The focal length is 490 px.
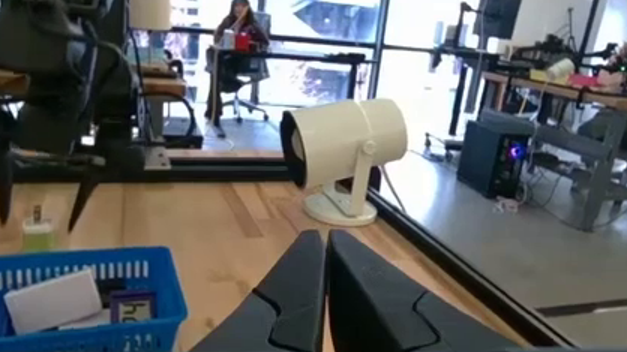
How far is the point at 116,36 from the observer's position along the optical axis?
630 mm

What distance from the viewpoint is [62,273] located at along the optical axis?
38.5cm

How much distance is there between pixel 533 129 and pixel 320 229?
10.065ft

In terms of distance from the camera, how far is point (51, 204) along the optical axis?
61.1 cm

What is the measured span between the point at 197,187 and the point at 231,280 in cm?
26.5

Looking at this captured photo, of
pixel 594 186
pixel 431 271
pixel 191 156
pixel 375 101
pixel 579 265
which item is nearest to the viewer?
pixel 431 271

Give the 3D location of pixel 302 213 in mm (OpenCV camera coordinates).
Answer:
(-17, 52, 684)

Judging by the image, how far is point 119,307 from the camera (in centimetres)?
36.5

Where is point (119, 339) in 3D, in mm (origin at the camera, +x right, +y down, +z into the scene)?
(-128, 107, 314)

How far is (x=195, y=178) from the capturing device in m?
0.75

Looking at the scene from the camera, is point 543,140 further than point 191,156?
Yes

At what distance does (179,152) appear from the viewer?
825 millimetres

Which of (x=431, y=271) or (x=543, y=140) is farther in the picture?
(x=543, y=140)

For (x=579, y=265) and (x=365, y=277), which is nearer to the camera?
(x=365, y=277)

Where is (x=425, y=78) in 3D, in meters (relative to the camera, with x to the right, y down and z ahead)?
(1.019, -0.896, 4.543)

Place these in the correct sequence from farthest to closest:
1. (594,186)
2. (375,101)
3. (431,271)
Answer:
(594,186) → (375,101) → (431,271)

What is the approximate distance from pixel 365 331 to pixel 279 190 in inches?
27.09

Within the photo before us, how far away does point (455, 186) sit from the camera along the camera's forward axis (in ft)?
11.87

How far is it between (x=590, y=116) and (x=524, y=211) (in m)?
0.78

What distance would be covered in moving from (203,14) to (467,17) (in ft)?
6.93

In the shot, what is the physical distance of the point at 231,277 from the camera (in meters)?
0.50

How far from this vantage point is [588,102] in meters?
2.94

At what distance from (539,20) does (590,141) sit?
140.6cm
